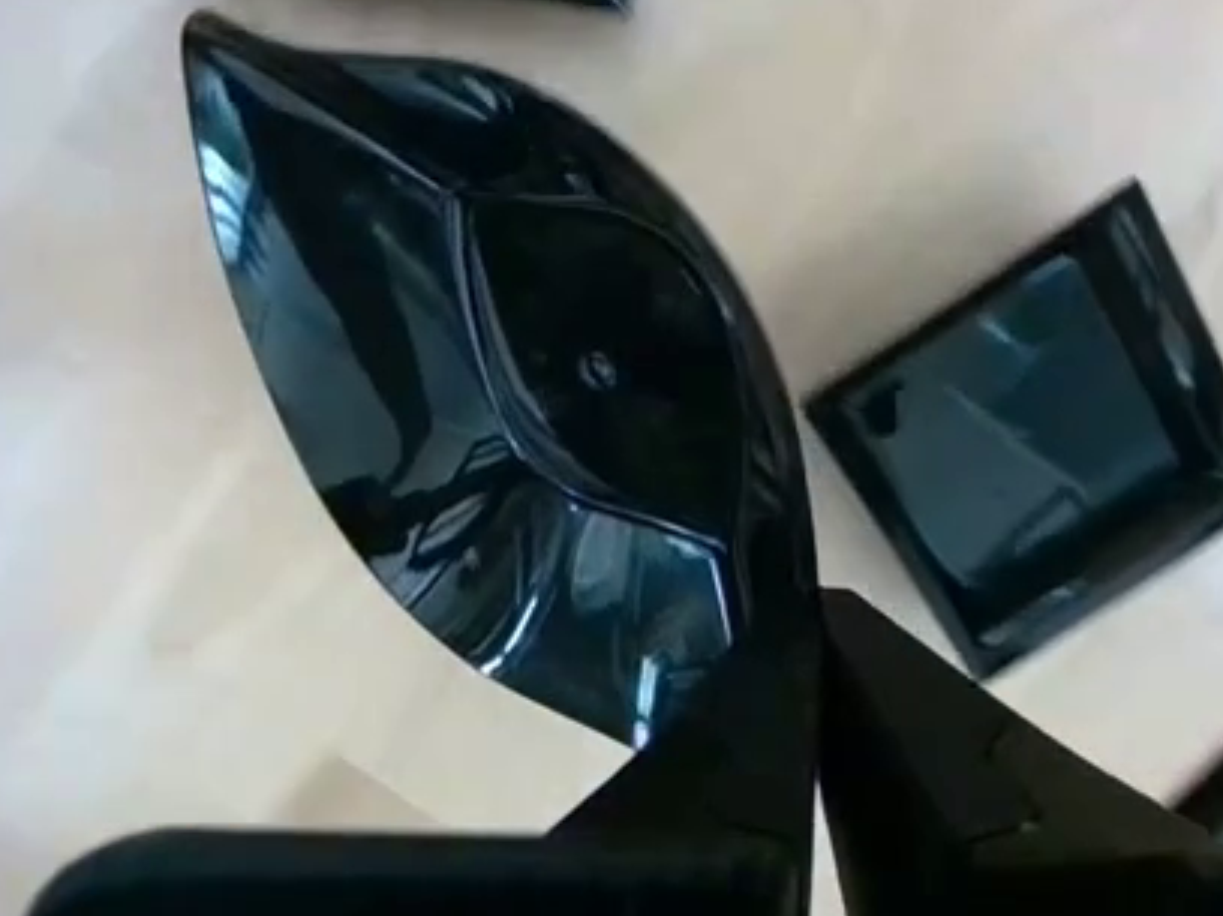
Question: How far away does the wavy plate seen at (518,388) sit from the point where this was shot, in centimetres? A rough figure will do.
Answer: 12

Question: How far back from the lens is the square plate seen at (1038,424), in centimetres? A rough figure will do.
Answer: 17

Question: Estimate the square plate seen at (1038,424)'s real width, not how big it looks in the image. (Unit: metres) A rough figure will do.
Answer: 0.06

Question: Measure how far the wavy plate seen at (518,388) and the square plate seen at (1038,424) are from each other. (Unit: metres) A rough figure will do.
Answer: 0.10

